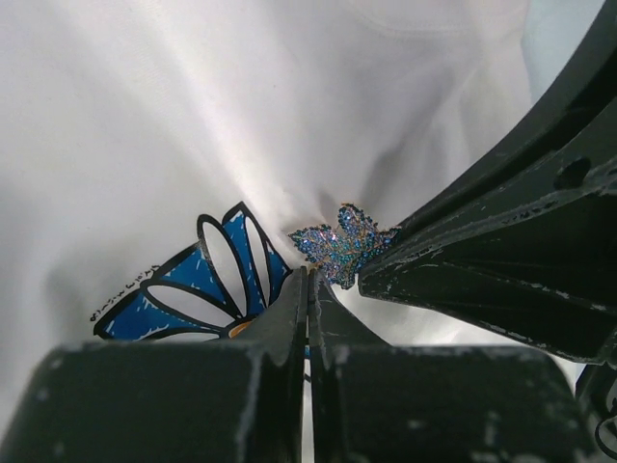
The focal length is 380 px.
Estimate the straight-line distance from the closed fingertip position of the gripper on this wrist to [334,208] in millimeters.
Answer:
30

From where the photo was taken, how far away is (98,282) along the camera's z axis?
11.2 centimetres

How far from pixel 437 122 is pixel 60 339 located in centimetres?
16.6

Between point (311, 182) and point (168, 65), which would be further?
point (311, 182)

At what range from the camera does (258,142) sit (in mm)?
132

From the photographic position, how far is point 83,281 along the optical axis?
110 mm

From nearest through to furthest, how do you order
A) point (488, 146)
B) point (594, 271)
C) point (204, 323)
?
point (594, 271)
point (204, 323)
point (488, 146)

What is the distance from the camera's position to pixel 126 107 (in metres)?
0.111

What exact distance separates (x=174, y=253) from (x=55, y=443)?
3.75 inches

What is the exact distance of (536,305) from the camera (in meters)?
0.116

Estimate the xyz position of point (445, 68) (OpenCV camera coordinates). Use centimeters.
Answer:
(6.0, -7.4, 16.8)

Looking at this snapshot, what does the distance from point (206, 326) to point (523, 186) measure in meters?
0.107

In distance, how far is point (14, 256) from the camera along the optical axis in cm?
10.2

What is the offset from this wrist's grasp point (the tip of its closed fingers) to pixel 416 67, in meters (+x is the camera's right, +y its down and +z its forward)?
(0.047, -0.090, 0.012)

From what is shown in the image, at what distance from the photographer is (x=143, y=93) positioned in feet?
0.371

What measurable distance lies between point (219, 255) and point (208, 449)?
10.2cm

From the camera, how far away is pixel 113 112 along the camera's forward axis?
0.360 ft

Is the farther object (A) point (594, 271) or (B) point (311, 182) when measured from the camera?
(B) point (311, 182)

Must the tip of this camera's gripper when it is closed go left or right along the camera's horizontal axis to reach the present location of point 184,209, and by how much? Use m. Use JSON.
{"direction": "left", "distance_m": 0.039}

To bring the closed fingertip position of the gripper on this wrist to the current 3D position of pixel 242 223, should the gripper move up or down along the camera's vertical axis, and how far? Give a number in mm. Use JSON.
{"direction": "up", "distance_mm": 21}

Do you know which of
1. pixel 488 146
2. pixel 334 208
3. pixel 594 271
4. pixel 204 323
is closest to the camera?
pixel 594 271

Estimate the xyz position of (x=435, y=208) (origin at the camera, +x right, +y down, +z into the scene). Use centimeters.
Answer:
(4.2, -0.9, 12.8)

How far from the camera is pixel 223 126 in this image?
125 millimetres

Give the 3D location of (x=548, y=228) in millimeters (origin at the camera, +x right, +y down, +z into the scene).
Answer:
(64, -2, 101)

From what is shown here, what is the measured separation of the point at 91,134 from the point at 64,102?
0.010 m

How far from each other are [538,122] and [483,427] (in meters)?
0.106
